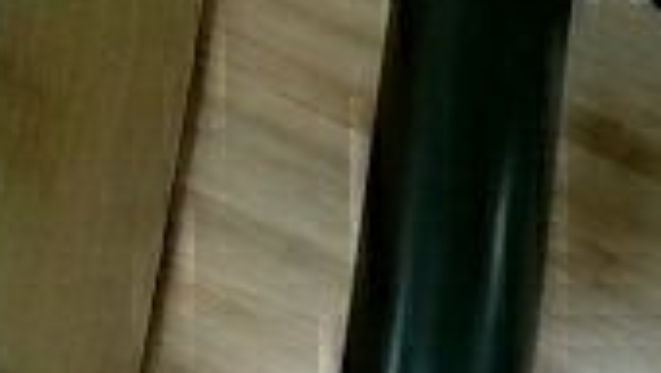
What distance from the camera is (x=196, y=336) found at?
21.2 cm

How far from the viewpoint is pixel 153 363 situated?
0.211m

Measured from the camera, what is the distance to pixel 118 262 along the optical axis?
0.194 m

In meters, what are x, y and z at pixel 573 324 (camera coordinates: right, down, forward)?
(0.042, 0.024, 0.202)

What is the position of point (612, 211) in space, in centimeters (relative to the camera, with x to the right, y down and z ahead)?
(4.9, 0.4, 20.6)

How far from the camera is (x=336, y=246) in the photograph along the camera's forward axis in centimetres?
21.1

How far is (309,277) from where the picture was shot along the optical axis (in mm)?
211

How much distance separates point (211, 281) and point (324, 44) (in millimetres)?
47

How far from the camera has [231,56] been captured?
22.3 centimetres

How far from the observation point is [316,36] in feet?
0.727

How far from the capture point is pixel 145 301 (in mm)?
207

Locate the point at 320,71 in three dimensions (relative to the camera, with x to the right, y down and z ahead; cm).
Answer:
(-0.2, -2.1, 22.0)

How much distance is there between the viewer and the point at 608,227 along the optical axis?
20.6 centimetres
